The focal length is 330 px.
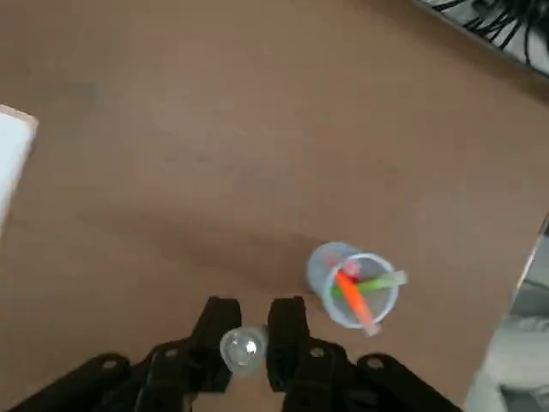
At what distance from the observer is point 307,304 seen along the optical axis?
1.557 ft

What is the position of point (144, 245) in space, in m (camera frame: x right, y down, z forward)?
(-0.171, 0.047, 0.427)

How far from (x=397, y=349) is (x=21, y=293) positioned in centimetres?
52.5

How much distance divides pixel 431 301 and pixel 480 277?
0.092 m

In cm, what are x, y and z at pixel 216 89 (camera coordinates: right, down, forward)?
(-7.8, -15.4, 42.5)

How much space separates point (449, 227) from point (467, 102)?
18.8cm

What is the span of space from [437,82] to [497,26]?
0.386 feet

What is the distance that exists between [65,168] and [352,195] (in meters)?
0.373

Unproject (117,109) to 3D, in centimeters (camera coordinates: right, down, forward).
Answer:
(-19.7, -12.3, 40.6)

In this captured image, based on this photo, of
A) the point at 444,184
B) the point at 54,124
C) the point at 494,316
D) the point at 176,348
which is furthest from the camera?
the point at 494,316

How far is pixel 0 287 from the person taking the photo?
1.319ft

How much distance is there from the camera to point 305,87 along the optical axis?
444 mm

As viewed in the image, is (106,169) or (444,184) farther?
(444,184)

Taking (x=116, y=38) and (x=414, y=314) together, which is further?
(x=414, y=314)

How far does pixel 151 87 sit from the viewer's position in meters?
0.411

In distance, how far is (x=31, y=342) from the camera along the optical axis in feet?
1.360

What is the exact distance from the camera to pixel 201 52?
41.7 cm

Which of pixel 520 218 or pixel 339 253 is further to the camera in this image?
pixel 520 218

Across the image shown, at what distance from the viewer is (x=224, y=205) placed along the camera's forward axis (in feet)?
1.446

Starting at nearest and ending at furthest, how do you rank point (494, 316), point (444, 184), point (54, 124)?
1. point (54, 124)
2. point (444, 184)
3. point (494, 316)

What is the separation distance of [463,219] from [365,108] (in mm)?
229

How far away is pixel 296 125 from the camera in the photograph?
0.447 metres

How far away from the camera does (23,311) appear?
409 millimetres
